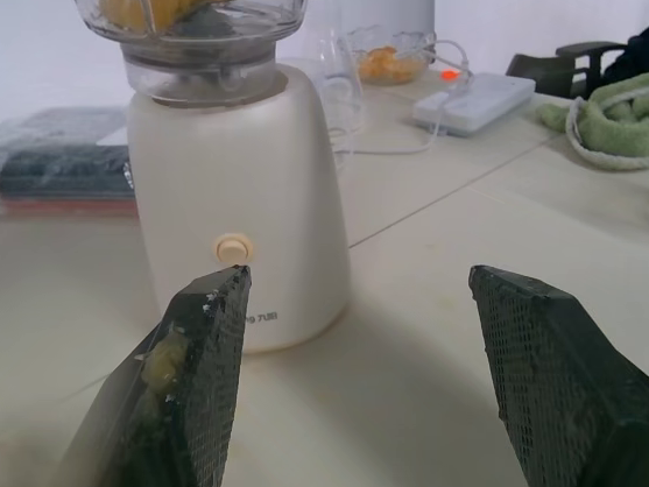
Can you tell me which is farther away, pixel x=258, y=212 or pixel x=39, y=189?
Pixel x=39, y=189.
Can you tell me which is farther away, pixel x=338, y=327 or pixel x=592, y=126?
Pixel x=592, y=126.
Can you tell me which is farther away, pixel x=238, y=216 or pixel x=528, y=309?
Pixel x=238, y=216.
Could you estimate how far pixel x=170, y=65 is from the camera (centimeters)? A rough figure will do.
Roughly 22 cm.
